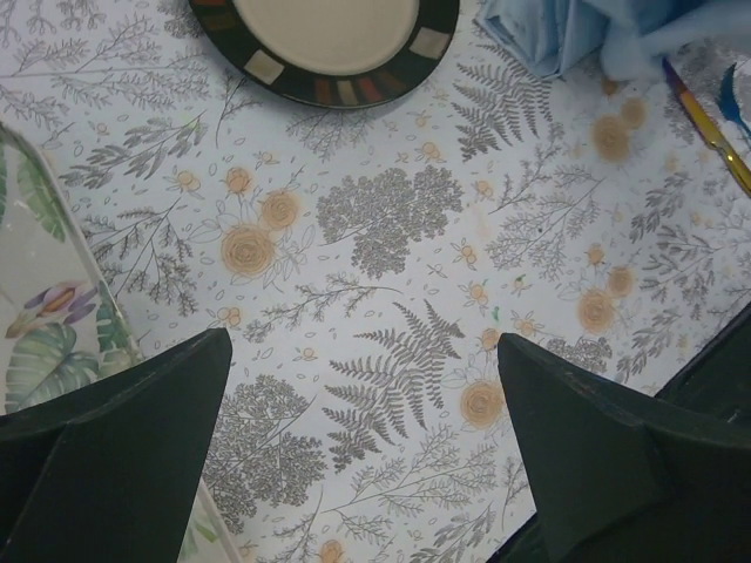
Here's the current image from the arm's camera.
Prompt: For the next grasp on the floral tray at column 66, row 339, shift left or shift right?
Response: left

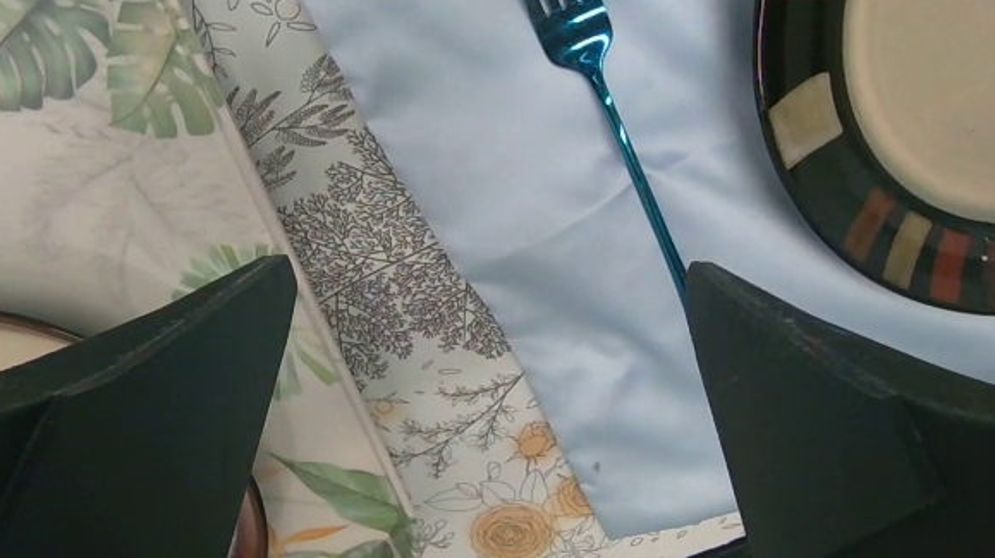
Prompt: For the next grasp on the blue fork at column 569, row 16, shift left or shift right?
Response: right

